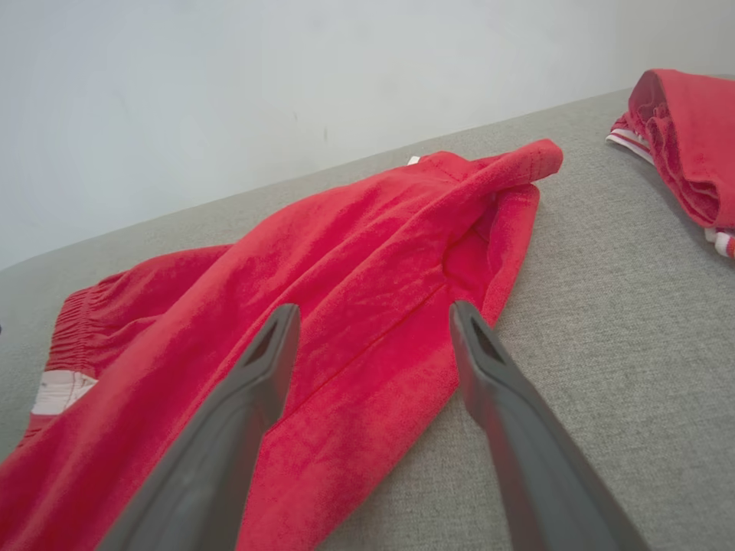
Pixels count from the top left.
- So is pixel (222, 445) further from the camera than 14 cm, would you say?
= no
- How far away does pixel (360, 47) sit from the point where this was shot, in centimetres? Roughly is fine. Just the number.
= 53
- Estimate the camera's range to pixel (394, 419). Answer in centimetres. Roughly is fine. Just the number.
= 16
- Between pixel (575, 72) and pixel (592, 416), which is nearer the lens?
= pixel (592, 416)
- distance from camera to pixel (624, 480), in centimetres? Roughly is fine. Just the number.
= 12
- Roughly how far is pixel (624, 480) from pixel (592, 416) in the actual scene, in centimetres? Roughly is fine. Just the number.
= 2
